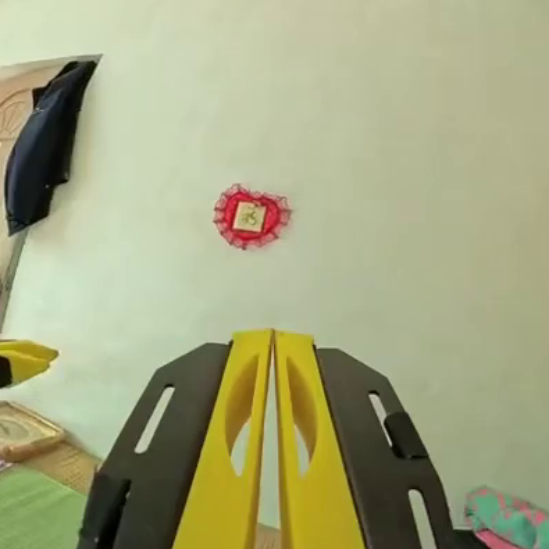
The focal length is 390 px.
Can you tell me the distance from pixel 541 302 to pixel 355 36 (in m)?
1.559

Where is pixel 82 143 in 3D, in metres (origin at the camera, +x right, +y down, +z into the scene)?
(-1.065, -0.767, 2.010)

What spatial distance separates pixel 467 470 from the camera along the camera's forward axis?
1360mm

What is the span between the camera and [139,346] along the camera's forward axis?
67.79 inches

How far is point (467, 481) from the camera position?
134.9 cm

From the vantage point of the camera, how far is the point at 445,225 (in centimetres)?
157.5

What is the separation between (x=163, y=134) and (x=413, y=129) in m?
1.208

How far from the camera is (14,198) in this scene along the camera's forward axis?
184.7 cm

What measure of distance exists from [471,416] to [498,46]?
185.5 cm

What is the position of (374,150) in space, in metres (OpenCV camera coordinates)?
(0.443, -0.561, 1.691)

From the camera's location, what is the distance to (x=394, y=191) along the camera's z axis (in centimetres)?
164.3

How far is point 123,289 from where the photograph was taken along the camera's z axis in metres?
1.791

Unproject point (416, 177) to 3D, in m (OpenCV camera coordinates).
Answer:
(0.615, -0.438, 1.636)

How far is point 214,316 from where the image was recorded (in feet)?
5.516

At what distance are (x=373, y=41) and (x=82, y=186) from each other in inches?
66.42

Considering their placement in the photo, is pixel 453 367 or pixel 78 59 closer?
pixel 453 367

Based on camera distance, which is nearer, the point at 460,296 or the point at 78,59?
the point at 460,296

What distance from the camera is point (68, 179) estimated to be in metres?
1.983

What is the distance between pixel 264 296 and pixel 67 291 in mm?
1049

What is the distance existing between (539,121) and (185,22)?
1.969 meters
